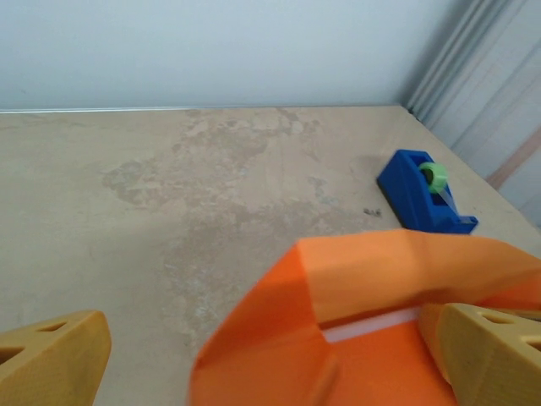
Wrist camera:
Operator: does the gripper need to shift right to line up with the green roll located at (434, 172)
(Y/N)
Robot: Y
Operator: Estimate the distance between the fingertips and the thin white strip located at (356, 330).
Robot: Around 4 in to the thin white strip located at (356, 330).
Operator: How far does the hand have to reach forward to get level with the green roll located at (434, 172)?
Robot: 14 in forward.
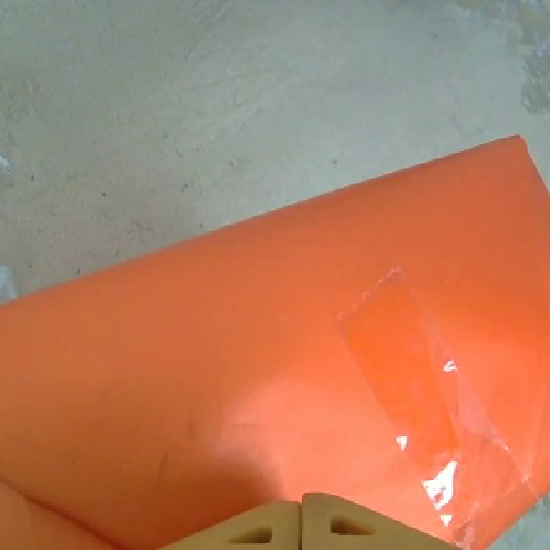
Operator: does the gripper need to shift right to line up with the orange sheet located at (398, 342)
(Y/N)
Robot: Y
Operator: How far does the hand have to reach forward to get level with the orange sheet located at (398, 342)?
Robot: 1 in forward.
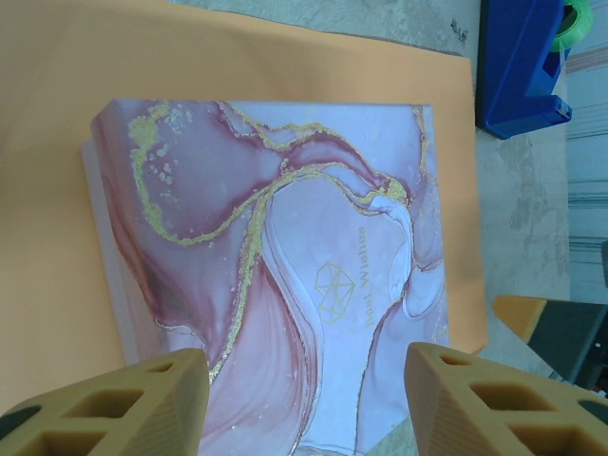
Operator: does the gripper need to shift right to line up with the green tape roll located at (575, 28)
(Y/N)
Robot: Y
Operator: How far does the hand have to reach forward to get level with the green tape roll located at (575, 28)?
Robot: 12 in forward.
